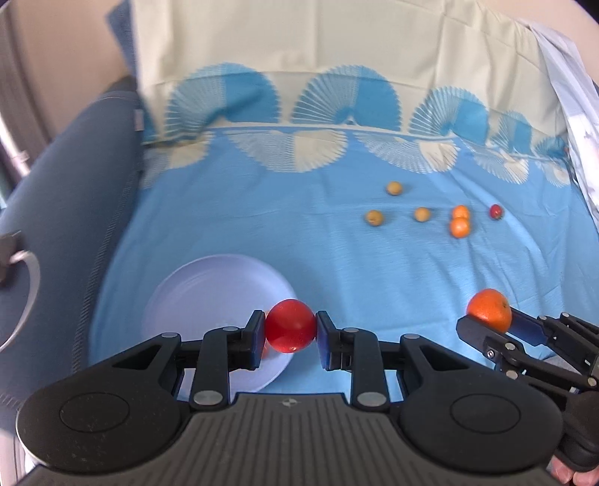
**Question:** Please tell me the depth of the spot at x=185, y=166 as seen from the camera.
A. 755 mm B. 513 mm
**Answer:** B.

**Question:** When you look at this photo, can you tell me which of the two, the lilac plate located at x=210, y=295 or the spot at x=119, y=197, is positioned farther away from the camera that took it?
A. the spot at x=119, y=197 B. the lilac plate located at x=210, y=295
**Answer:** A.

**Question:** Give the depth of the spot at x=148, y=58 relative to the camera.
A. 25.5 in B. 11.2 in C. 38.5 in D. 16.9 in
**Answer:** D.

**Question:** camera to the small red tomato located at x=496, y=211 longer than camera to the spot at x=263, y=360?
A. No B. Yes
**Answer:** B.

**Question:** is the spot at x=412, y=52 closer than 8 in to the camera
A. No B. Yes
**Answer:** A.

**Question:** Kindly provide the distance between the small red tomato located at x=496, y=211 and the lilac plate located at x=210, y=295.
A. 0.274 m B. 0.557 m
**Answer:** B.

